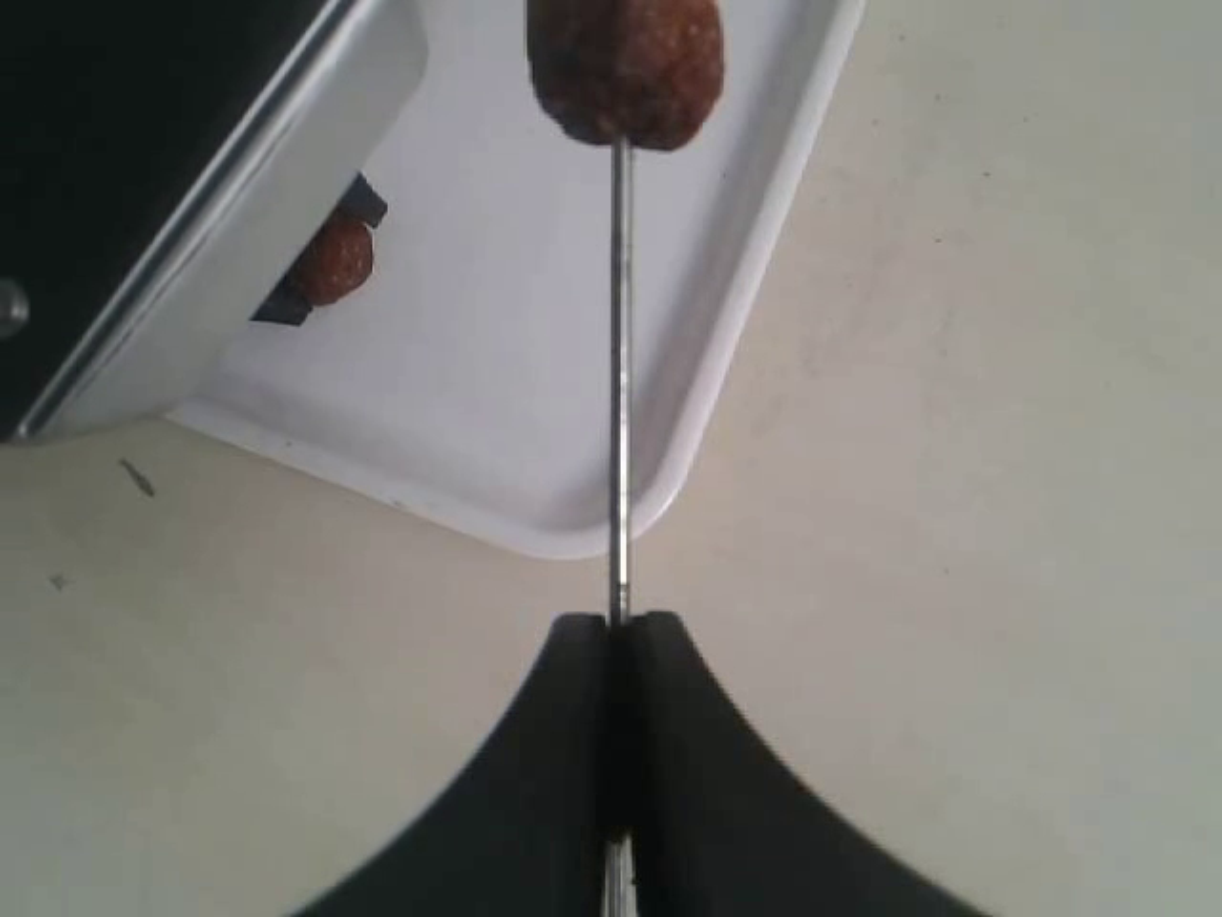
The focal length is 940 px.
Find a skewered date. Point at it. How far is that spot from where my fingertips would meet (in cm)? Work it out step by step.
Where the fingertips would meet: at (620, 686), depth ≈ 12.0 cm
Skewered date: at (621, 67), depth ≈ 9.9 cm
Forward = object depth − fingertip depth = 9.9 − 12.0 = -2.1 cm
Right of the fingertips ≈ 0.0 cm
Down from the fingertips ≈ -7.1 cm
Distance = √(forward² + right² + down²) = √((-2.1)² + 0.0² + (-7.1)²) = 7.4 cm
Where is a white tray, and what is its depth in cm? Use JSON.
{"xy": [447, 390], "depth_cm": 23.8}
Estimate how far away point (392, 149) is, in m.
0.26
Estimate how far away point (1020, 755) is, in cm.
20.3
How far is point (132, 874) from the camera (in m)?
0.22
